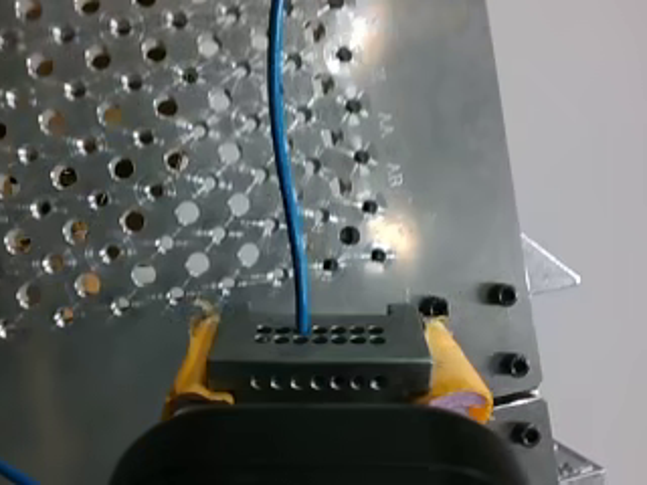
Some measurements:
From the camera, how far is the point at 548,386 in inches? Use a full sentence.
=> In camera coordinates, the point at 548,386 has a depth of 11.1 inches.
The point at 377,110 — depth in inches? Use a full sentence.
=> The distance between the camera and the point at 377,110 comes out to 9.5 inches.
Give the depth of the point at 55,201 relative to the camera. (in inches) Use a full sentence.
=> The camera sees the point at 55,201 at a depth of 8.6 inches.
